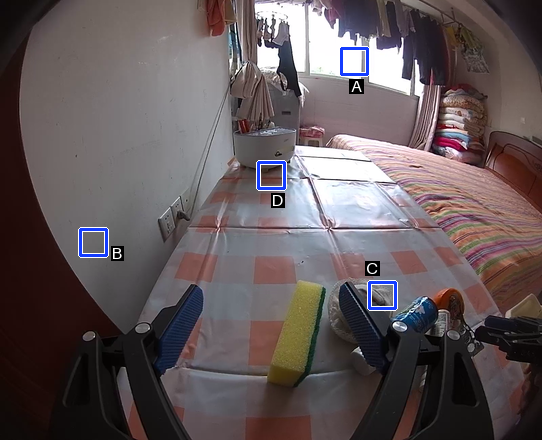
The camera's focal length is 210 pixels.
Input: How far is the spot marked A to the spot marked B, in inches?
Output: 120.6 in
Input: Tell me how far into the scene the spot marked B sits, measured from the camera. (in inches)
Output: 12.9 in
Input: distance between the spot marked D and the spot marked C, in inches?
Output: 18.9 in
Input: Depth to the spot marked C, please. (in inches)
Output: 7.8 in
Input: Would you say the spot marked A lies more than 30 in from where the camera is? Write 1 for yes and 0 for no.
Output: 1
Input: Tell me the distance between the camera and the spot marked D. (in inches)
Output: 23.6 in
